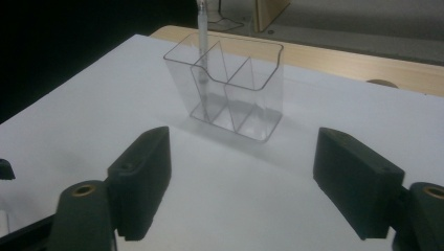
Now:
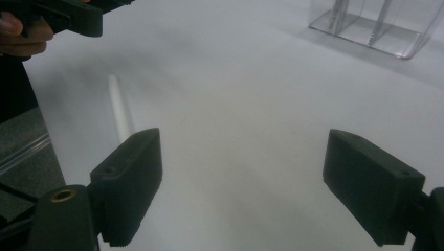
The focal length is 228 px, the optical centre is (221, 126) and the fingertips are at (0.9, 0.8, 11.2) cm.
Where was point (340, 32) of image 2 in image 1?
[214, 120]
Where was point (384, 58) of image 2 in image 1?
[248, 142]
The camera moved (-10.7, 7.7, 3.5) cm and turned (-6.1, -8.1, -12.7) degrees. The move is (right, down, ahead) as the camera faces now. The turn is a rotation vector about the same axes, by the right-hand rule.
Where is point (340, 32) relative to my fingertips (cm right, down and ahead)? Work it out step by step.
In image 1: (214, 120)
Lens distortion: small
With the camera's turn undone = (214, 120) rotated by (6.1, 8.1, 12.7) degrees = (250, 98)
Parallax in x = 250 - 340 = -90 px
Pixels from centre = 250 - 221 = 29 px
Depth = (focal length * move right - pixels from centre * move ahead) / parallax = (228 * (-10.7) - 29 * 3.5) / (-90) = (-2439.6 - 101.5) / (-90) = -2541.1 / (-90) = 28.2 cm
Right of the camera ~ 15.0 cm
Down from the camera ~ -11.7 cm
Offset = (right, down, depth) - fingertips = (15.0, -11.7, 28.2) - (0.9, 0.8, 11.2) = (14.1, -12.5, 17.0) cm
Between the fingers? no
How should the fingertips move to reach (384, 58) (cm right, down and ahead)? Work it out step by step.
In image 1: (248, 142)
Lens distortion: small
With the camera's turn undone = (248, 142) rotated by (6.1, 8.1, 12.7) degrees = (279, 127)
Parallax in x = 279 - 384 = -105 px
Pixels from centre = 279 - 221 = 58 px
Depth = (focal length * move right - pixels from centre * move ahead) / parallax = (228 * (-10.7) - 58 * 3.5) / (-105) = (-2439.6 - 203) / (-105) = -2642.6 / (-105) = 25.2 cm
Right of the camera ~ 18.3 cm
Down from the camera ~ -7.6 cm
Offset = (right, down, depth) - fingertips = (18.3, -7.6, 25.2) - (0.9, 0.8, 11.2) = (17.4, -8.4, 14.0) cm
Between the fingers? no
